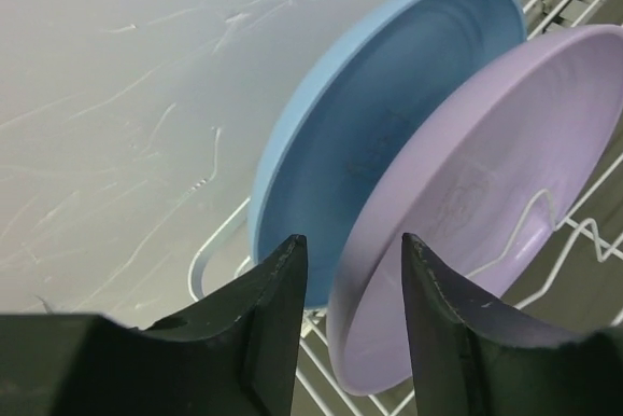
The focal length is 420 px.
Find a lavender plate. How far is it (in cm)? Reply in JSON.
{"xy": [527, 127], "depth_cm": 19.2}
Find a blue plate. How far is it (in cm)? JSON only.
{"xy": [395, 66], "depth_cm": 20.4}
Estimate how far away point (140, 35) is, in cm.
18.4
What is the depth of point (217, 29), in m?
0.206
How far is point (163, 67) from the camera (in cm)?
20.0
